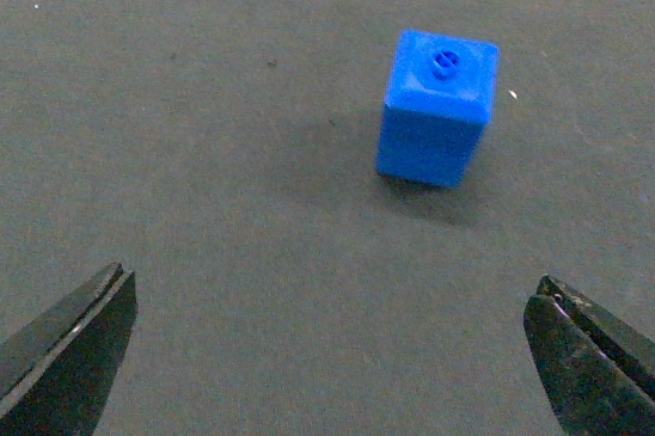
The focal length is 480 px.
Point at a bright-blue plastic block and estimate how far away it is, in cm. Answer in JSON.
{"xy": [438, 100], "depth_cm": 21.6}
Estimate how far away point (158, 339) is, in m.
0.244
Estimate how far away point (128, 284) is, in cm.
9.4
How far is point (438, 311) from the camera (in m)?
0.242
